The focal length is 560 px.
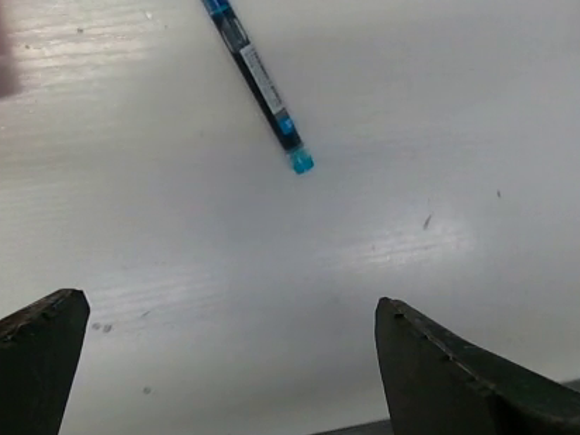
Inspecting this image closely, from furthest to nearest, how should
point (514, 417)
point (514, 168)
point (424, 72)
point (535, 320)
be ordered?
1. point (535, 320)
2. point (514, 168)
3. point (424, 72)
4. point (514, 417)

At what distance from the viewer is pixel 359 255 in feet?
0.893

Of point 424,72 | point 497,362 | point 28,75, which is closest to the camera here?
point 497,362

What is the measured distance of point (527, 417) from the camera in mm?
70

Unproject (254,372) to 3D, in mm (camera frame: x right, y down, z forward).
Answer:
(-18, 79, 277)

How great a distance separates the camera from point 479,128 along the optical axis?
0.882 feet

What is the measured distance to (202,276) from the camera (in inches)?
10.14

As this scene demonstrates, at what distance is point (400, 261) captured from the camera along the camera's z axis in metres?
0.278

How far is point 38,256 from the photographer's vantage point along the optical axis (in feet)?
0.782

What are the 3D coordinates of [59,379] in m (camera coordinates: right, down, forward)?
(-0.056, 0.039, 0.129)

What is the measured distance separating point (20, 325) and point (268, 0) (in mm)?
174

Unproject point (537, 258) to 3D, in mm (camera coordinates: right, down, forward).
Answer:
(127, 22, 294)

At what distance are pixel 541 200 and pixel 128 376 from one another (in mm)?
223

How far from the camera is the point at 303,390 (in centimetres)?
28.5

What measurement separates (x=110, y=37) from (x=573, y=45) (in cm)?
20.9

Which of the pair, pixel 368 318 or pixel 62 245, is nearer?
pixel 62 245

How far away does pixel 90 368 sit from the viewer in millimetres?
257

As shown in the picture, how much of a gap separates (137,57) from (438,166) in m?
0.146

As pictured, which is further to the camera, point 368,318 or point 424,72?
point 368,318

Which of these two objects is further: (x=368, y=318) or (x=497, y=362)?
(x=368, y=318)

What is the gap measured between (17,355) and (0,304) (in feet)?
0.515

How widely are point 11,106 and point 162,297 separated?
0.106 metres

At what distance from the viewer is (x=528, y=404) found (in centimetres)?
7.6
